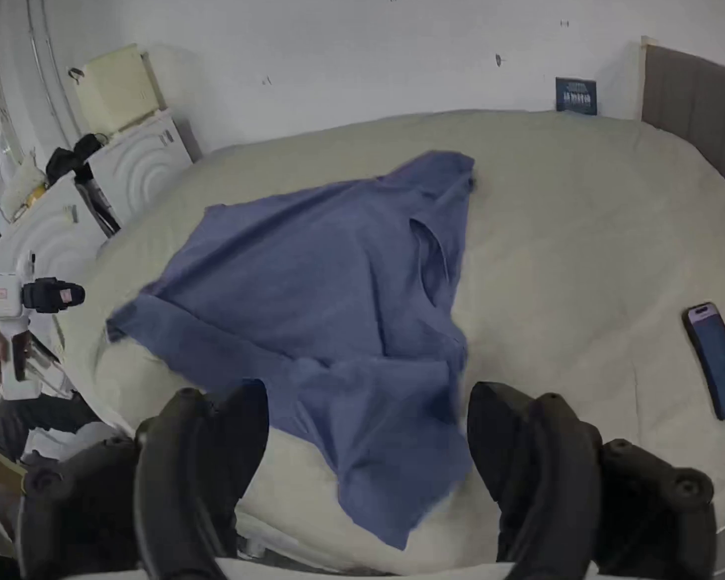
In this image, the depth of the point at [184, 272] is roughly 45 centimetres.
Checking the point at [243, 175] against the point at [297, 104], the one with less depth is the point at [243, 175].
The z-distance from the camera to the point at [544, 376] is 23 centimetres.
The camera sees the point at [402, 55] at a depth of 79 centimetres.
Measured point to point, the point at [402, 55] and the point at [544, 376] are 110 centimetres apart.
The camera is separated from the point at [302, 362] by 25 centimetres.
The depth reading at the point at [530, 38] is 59 centimetres.
